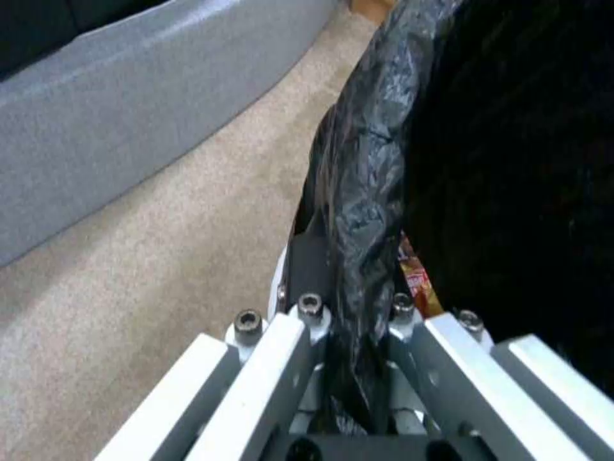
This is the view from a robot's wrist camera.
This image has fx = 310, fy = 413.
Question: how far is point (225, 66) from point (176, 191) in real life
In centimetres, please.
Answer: around 18 cm

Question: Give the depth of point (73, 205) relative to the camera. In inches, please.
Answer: around 18 in

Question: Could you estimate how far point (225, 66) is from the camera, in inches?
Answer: around 21 in

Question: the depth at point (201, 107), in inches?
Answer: around 22 in

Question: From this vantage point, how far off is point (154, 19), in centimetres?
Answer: around 43 cm

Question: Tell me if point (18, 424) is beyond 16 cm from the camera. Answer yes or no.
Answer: yes

